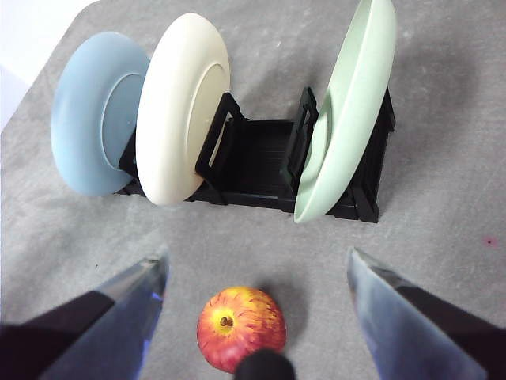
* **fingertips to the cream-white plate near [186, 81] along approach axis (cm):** 20
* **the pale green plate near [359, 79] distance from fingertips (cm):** 14
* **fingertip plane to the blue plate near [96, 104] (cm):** 28
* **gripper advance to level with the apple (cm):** 11
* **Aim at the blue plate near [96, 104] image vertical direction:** up
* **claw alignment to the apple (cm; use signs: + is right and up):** [-1, -13]
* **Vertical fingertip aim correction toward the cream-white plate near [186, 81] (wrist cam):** up
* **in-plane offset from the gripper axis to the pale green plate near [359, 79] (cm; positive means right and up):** [6, 6]
